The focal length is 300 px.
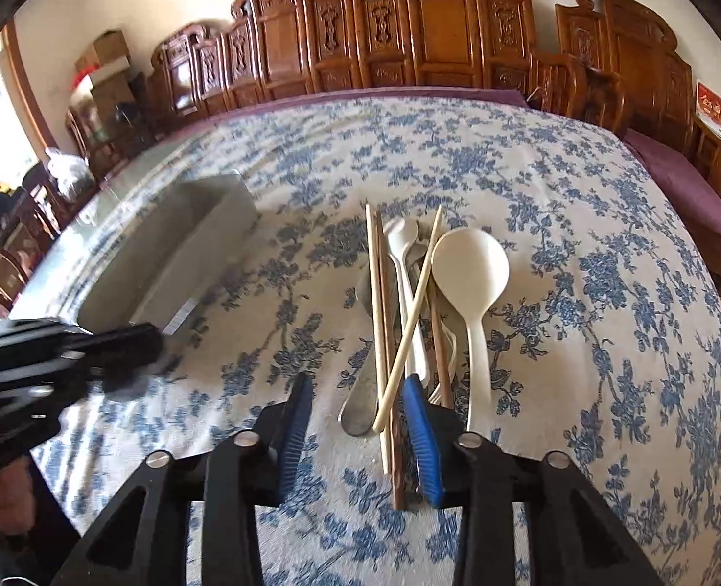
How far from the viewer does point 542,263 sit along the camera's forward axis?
0.211m

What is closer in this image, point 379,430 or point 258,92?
point 379,430

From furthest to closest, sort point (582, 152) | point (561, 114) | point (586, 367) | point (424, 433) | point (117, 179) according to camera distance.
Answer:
point (117, 179), point (561, 114), point (582, 152), point (586, 367), point (424, 433)

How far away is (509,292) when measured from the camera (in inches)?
7.84

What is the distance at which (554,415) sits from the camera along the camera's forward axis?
140 millimetres

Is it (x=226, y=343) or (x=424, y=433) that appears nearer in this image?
(x=424, y=433)

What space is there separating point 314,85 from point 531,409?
139.6 centimetres

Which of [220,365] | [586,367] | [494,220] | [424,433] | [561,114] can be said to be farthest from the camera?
[561,114]

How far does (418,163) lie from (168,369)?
1.094ft

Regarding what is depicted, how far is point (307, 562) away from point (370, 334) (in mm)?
148

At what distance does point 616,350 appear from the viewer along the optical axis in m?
0.153

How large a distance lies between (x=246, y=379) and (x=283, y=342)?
0.036 meters

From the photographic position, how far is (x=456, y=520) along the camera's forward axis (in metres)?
0.116

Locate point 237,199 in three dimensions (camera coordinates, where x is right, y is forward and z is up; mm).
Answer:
(-117, 263, 91)

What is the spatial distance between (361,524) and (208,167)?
550 mm

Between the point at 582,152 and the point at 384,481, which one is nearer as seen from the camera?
the point at 384,481

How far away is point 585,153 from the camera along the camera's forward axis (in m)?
0.326

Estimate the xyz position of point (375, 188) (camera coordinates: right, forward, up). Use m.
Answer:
(0.015, 0.304, 0.110)

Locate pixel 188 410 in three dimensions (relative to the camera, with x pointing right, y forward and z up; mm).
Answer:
(-123, 177, -82)

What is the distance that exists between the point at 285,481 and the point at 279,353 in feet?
0.444

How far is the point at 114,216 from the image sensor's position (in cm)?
45.4

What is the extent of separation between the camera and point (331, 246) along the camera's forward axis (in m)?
0.254

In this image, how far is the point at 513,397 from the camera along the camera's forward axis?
0.153 m
